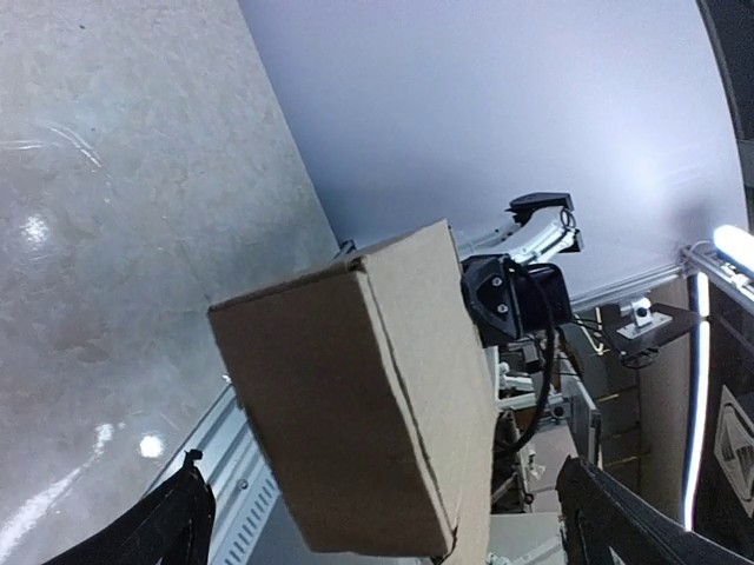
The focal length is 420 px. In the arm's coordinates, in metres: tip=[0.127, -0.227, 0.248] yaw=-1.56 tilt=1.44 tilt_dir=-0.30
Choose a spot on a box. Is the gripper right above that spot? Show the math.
Box: at (355, 358)
Spot straight below the gripper: (18, 486)
Offset right in the picture ≈ -0.018 m (measured in the arm's xy plane; from this camera angle, the point appears right of the landing spot)
Offset up in the picture ≈ 0.028 m
Picture right, in the arm's axes = (cos(yaw), sin(yaw)) = (cos(-1.56), sin(-1.56)) = (0.011, -1.000)
Picture up, in the arm's axes = (-sin(yaw), cos(yaw)) = (1.000, 0.011)
Move = offset right × picture right + offset up × picture up = -0.018 × (0.011, -1.000) + 0.028 × (1.000, 0.011) = (0.028, 0.018) m
New position = tip + move = (0.127, -0.227) + (0.028, 0.018) = (0.155, -0.209) m
Length of the move = √(0.028² + 0.018²) = 0.033 m
Lined up (within 0.02 m)? 0.033 ≥ 0.02, so no
